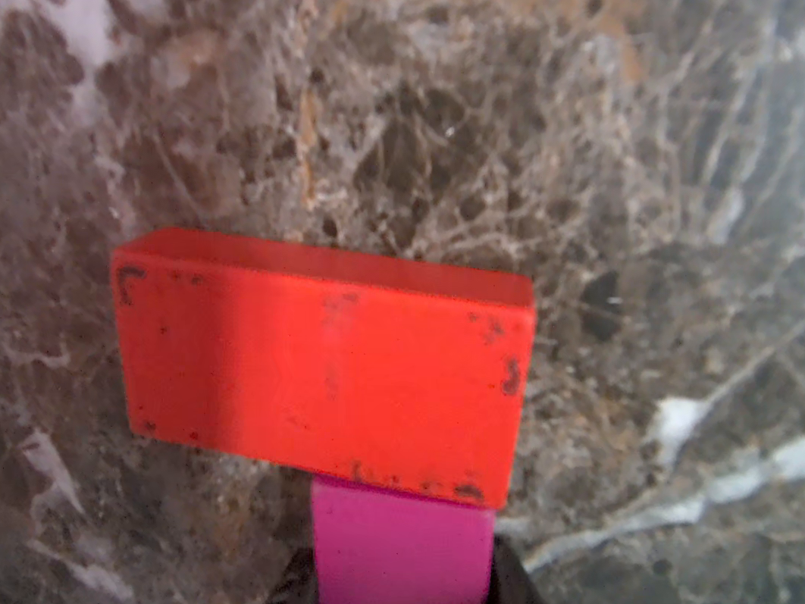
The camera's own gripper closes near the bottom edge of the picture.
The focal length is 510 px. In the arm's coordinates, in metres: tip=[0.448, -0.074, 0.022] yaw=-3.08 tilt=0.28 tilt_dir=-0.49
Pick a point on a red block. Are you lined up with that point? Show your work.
Red block: pixel (326, 364)
Where the gripper would land: (403, 573)
Gap right in the picture ≈ -0.009 m
Gap up in the picture ≈ 0.045 m
Picture right, in the arm's axes = (cos(yaw), sin(yaw)) = (cos(-3.08), sin(-3.08)) = (-0.998, -0.062)
Picture up, in the arm's axes = (-sin(yaw), cos(yaw)) = (0.062, -0.998)
Move = gap right × picture right + gap up × picture up = -0.009 × (-0.998, -0.062) + 0.045 × (0.062, -0.998) = (0.012, -0.044) m
New position = tip + move = (0.448, -0.074) + (0.012, -0.044) = (0.460, -0.118) m
Distance to move = √(0.012² + (-0.044)²) = 0.046 m
Lined up (within 0.02 m)? 0.046 ≥ 0.02, so no
